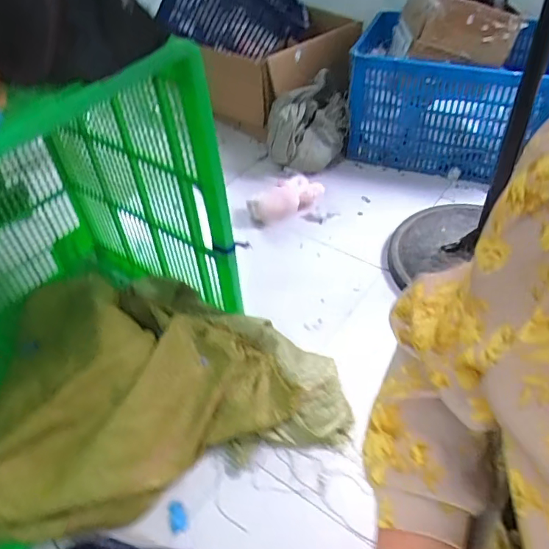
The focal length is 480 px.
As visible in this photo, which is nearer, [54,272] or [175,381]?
[175,381]

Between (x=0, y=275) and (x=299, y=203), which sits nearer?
(x=0, y=275)

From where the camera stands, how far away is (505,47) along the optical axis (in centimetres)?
138.3

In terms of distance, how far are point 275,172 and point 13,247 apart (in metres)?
0.828

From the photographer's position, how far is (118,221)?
115.3 centimetres

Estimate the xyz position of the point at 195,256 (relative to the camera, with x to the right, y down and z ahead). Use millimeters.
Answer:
(-171, -39, 1036)

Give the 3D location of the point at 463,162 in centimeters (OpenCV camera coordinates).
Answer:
(60.7, -36.1, 154.1)

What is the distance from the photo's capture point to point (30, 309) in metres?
1.212

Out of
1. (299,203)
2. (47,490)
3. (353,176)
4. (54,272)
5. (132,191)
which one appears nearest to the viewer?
(47,490)

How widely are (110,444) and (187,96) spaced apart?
593 mm

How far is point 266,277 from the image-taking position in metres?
1.399

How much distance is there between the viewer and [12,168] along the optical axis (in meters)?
1.090

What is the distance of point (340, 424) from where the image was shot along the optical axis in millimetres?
960

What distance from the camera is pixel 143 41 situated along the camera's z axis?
64.6 cm

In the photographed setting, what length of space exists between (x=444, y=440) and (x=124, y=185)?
88.3 centimetres

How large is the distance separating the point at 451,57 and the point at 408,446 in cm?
131.0

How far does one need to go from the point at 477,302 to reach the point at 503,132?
54.43 inches

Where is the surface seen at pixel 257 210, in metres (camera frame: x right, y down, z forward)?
(-0.049, -0.192, 1.428)

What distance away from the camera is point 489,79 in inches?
51.69

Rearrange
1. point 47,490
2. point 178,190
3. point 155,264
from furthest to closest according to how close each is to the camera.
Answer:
point 155,264 > point 178,190 > point 47,490

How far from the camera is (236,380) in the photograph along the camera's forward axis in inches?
38.63

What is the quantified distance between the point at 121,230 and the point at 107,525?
2.139ft

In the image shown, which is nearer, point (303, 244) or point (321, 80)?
point (303, 244)
